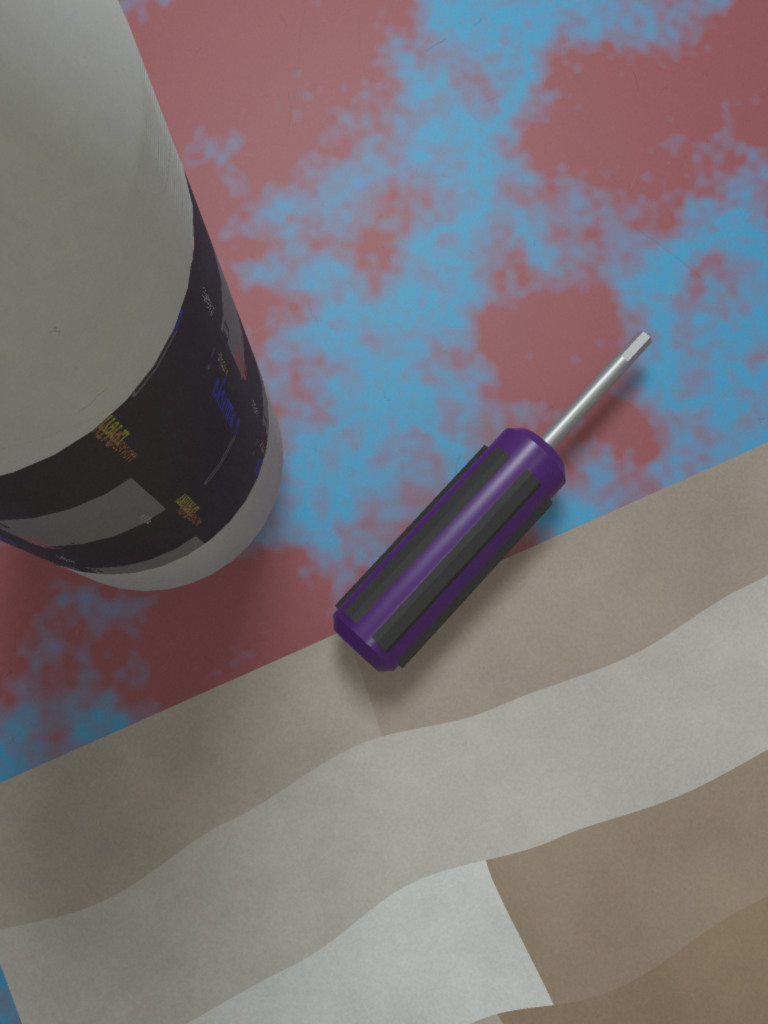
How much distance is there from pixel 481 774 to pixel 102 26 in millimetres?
223

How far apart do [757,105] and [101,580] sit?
0.786 feet

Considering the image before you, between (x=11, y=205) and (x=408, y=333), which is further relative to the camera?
(x=408, y=333)

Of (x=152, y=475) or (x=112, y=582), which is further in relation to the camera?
(x=112, y=582)

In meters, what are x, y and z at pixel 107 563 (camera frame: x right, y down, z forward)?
(-0.063, 0.012, 0.252)

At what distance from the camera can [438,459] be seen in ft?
1.038

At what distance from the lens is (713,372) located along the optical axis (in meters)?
0.321

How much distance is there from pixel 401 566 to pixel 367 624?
0.058 feet

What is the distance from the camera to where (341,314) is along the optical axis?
32.4cm

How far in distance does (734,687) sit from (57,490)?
7.97 inches

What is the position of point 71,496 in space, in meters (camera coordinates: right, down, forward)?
(-0.053, -0.003, 0.186)

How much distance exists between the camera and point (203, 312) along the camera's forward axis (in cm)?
18.1

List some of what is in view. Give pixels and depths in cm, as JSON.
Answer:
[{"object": "screwdriver", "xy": [463, 533], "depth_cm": 28.9}]

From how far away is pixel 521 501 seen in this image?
291mm

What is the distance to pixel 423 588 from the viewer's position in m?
0.286

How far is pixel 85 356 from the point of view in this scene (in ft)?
0.470

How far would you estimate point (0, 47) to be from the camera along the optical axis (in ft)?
0.366

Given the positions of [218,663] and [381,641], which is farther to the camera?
[218,663]
